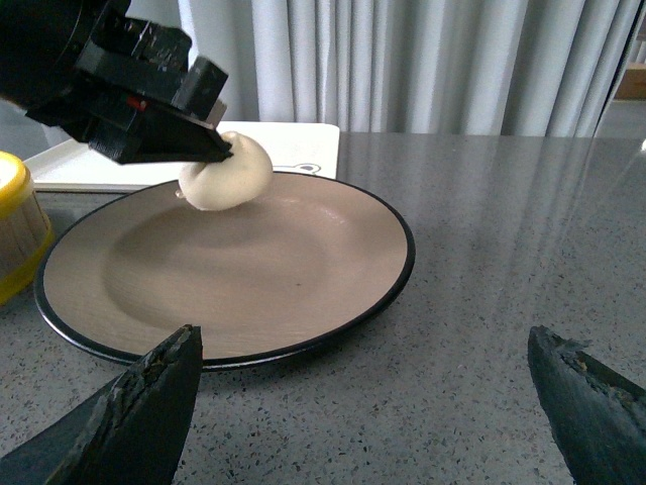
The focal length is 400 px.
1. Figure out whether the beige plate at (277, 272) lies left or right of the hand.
left
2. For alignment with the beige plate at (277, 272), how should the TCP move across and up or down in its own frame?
0.040 m to the left; 0.081 m down
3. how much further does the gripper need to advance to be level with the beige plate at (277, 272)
about 0.150 m
